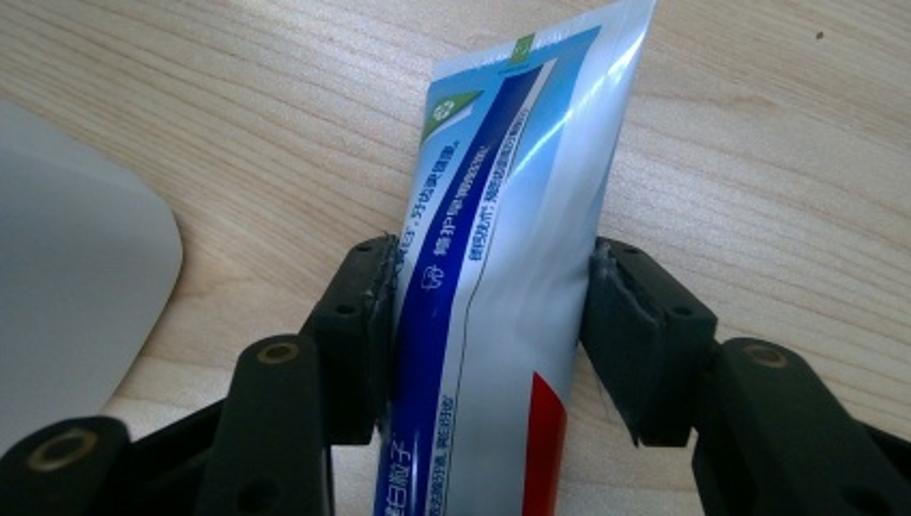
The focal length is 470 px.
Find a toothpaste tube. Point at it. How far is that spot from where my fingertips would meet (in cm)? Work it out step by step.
Where the fingertips would meet: pixel (491, 285), depth ~ 11.2 cm
Toothpaste tube: pixel (527, 99), depth ~ 9.8 cm
Forward = object depth - fingertip depth = 9.8 - 11.2 = -1.4 cm
Right of the fingertips ~ 0.6 cm
Down from the fingertips ~ -4.0 cm
Total distance = sqrt(forward**2 + right**2 + down**2) = sqrt((-1.4)**2 + 0.6**2 + (-4.0)**2) = 4.3 cm
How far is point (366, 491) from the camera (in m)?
0.119
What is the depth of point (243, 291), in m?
0.121
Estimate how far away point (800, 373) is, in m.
0.063
